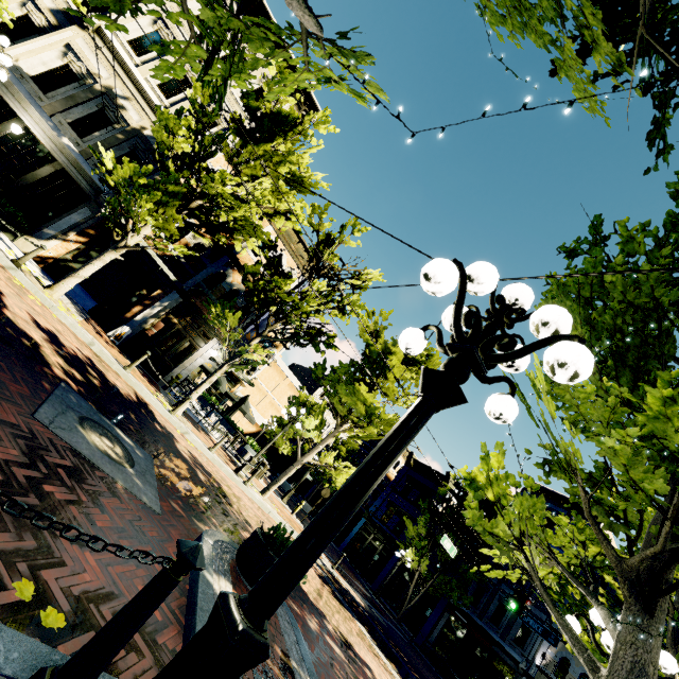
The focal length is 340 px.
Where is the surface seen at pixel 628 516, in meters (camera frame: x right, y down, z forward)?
(2.84, 1.73, 3.33)

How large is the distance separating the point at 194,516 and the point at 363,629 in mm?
8518

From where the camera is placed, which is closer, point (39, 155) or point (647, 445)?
point (647, 445)

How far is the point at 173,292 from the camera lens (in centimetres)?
1501

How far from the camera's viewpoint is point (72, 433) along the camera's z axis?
4.41m

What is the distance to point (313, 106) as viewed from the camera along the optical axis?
16.9 metres

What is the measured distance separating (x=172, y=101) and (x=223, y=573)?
676 inches

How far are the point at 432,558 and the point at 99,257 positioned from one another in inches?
1158

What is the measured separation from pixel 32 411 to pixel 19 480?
1.49m

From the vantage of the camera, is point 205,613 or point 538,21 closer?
point 538,21

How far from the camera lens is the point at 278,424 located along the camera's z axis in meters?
31.6

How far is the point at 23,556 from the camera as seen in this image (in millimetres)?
2340

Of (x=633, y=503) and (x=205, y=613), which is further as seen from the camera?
(x=205, y=613)

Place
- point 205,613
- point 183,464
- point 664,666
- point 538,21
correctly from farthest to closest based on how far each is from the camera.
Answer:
point 183,464
point 664,666
point 205,613
point 538,21

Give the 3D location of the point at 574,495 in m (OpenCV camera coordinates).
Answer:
(2.51, 1.67, 3.63)

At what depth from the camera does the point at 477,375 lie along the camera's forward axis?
8.17ft

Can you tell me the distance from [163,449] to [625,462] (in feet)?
26.8

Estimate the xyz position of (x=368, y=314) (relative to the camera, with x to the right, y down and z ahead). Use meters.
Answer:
(1.39, -1.19, 16.14)

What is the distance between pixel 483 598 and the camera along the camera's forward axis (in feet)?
75.5

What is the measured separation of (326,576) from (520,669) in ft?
51.4

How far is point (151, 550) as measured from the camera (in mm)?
3809

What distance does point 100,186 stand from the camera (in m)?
12.9

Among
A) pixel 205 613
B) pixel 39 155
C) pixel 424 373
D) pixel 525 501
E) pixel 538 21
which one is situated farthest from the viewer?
pixel 39 155
